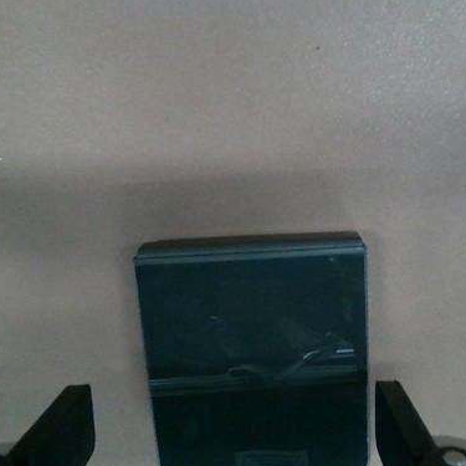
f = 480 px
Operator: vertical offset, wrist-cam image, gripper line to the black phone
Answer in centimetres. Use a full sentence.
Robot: Measured in the wrist cam image, the black phone's vertical distance from the end effector's aim line is 2.5cm up.
